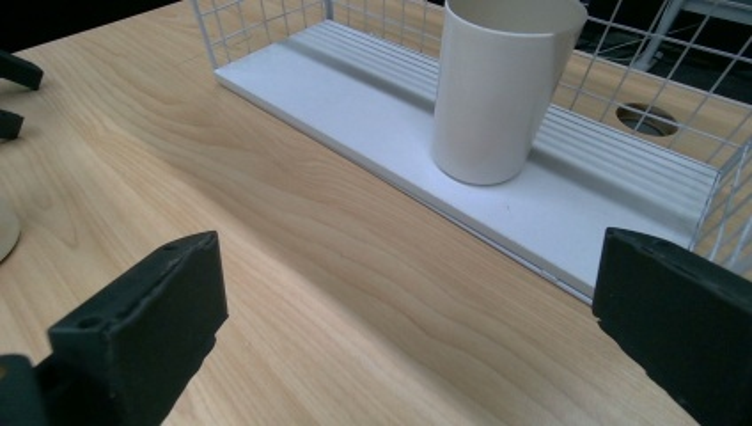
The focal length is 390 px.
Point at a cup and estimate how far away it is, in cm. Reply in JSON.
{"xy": [508, 38], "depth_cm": 18.0}
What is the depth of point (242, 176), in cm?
28.5
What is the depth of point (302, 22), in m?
0.462
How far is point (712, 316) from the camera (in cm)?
6.1
